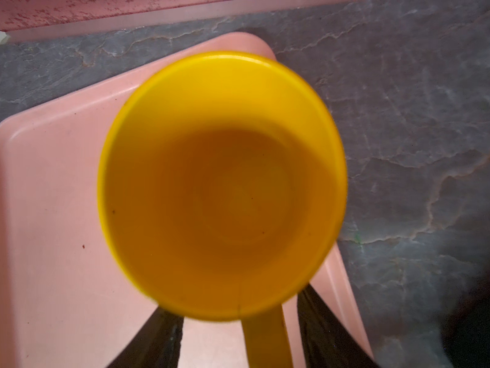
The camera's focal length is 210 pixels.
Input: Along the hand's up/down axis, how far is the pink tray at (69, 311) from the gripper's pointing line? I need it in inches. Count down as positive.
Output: 3.1
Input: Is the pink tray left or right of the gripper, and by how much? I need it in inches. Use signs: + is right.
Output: -5.3
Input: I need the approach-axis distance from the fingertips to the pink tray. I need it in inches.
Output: 1.7
